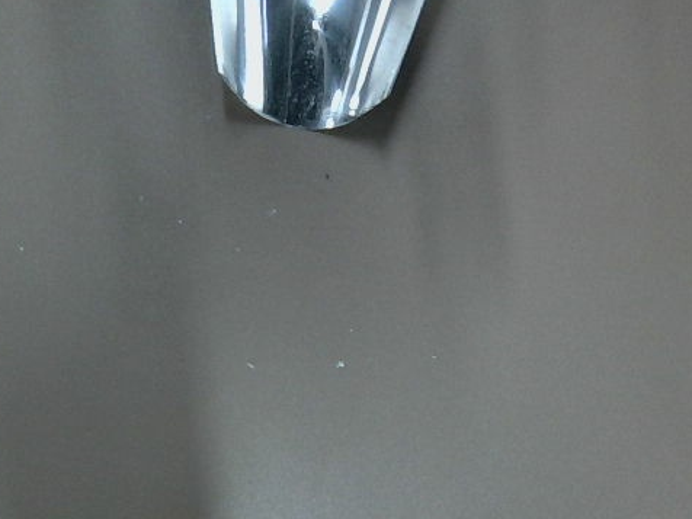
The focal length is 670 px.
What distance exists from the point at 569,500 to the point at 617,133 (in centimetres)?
15.8

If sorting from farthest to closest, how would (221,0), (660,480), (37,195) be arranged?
(660,480) → (37,195) → (221,0)

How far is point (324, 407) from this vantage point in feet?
0.928

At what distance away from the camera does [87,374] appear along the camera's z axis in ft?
0.902

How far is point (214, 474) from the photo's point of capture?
27.9 cm

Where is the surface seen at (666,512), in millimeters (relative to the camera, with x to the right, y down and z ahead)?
(138, 109, 295)

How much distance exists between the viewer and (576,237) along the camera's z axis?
0.291 meters

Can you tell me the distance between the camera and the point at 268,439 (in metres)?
0.281

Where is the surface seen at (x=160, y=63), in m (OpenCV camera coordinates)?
(-0.077, -0.081, 0.277)

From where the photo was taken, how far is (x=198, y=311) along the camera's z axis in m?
0.279

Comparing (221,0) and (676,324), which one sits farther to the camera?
(676,324)

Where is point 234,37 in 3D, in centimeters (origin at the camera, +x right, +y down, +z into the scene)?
(-4.2, -8.4, 25.6)

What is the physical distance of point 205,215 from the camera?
0.915ft

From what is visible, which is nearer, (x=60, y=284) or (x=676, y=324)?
(x=60, y=284)

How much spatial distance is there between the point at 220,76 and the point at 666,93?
18.7 centimetres

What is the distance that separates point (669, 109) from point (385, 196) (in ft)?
0.410

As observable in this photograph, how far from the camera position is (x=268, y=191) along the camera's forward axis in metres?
0.281

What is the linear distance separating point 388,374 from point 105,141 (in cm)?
15.3

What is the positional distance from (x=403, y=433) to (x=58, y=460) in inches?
5.76

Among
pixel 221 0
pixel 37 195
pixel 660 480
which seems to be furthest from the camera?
pixel 660 480

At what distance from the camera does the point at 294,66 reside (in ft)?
0.864

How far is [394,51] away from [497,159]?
0.066 m

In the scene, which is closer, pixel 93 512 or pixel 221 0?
pixel 221 0
